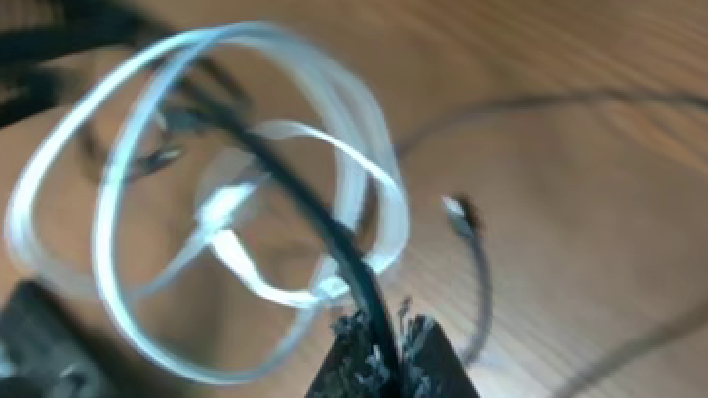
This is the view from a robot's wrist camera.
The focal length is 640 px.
### how far away is the point at (184, 199) from the camera in this shot
[centimeters] Leave out the unit.
60.1

### Checking: how far is the point at (613, 264) from my camera right now, in centimeters? Leave out the unit.
42.2

### Depth to the point at (554, 172), please. [centimeters] Leave out the unit.
44.9

### Quick one: depth of the point at (525, 317), in centimeters? Leave out the unit.
44.3

### What's the depth of the point at (320, 82) in this frame, in centimeters? Leave out the unit.
55.4

### The point at (640, 238) — depth, in centimeters? Leave out the unit.
41.6

### Tell me the distance from the camera to the point at (523, 346). [centimeters] Leave out the unit.
44.0

### Measure the point at (525, 317) to the point at (320, 82), straight line. [centimeters] Leave out the unit.
26.1

